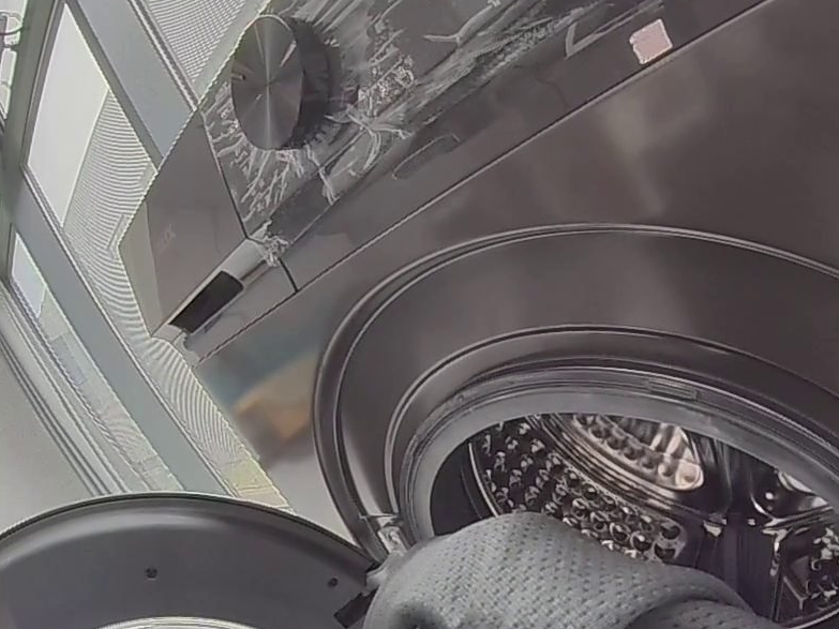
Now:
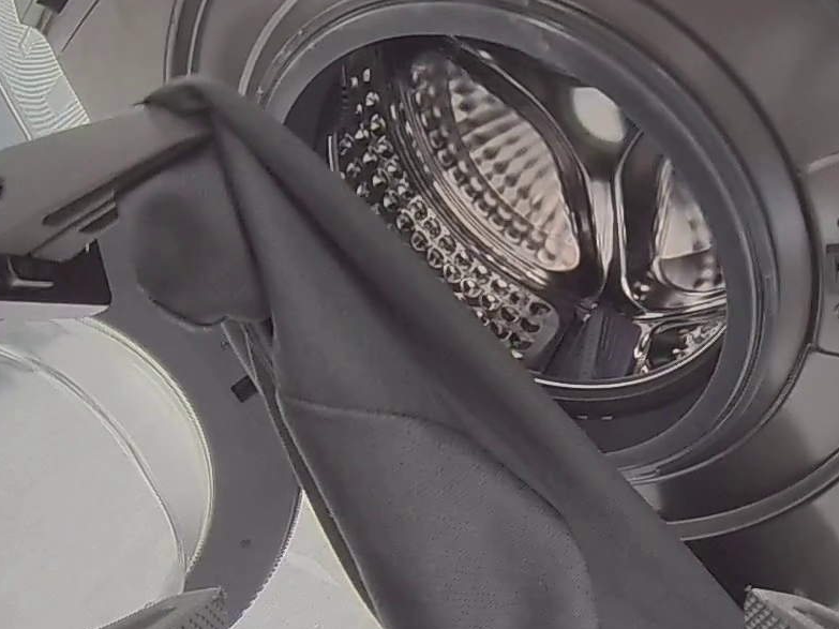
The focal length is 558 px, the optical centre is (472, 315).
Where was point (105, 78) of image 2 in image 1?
[244, 395]
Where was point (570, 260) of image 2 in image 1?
[695, 481]
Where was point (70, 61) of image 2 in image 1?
[204, 369]
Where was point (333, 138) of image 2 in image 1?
[474, 439]
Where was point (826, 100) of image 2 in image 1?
out of view
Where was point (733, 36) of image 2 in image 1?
out of view
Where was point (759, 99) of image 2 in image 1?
out of view
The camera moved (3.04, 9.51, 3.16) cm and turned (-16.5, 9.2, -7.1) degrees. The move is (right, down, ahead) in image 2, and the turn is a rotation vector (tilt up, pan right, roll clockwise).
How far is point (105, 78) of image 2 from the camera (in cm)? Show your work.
In image 1: (244, 395)
Lens distortion: too large to triangulate
Estimated depth ≈ 34.2 cm
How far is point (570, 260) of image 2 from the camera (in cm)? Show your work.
In image 1: (695, 481)
Lens distortion: too large to triangulate
Estimated depth ≈ 62.5 cm
